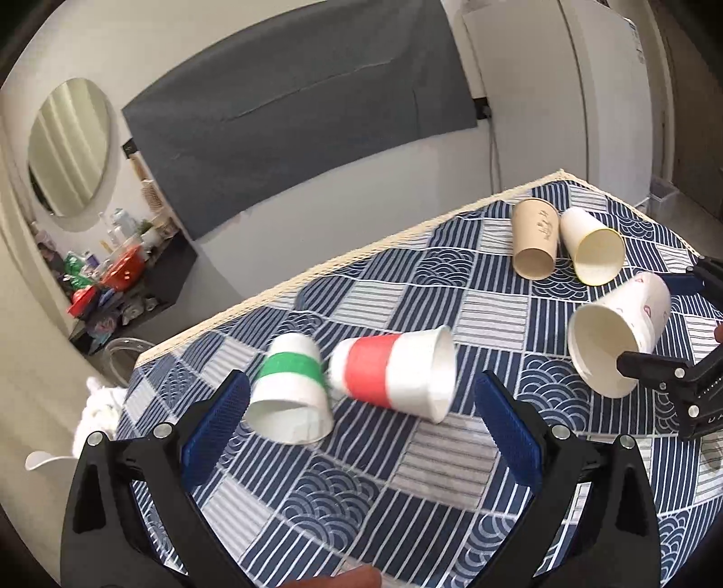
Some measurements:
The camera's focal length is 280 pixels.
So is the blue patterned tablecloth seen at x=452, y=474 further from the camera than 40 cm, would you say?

No.

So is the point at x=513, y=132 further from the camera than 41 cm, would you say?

Yes.

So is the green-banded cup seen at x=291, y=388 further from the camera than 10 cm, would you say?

Yes.

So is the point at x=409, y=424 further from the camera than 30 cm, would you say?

No.

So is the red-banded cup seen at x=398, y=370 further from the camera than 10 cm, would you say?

Yes.

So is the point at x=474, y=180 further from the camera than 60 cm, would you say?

Yes.

